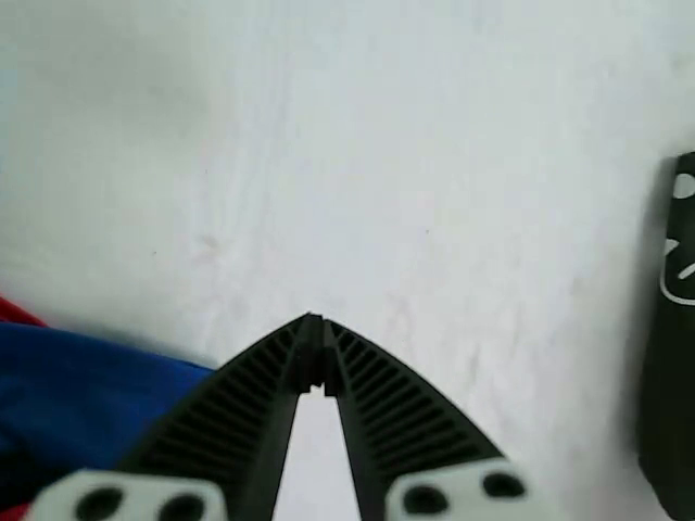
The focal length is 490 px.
**what is distance between the blue shirt seen at (87, 391) and pixel (436, 276)
Give it in inches. Number only.**
6.1

**distance from pixel (358, 92) to pixel (83, 65)? Give it in inches. Number only.**
4.1

**Would the blue shirt seen at (87, 391) be more than 10 inches from the camera in this shot?**
no

**Depth estimate for pixel (211, 325), please. Give it in inches. Number only.**
8.3

**Where along the depth axis is pixel (86, 115), counting from the camera? Give it in inches. Number only.**
7.4

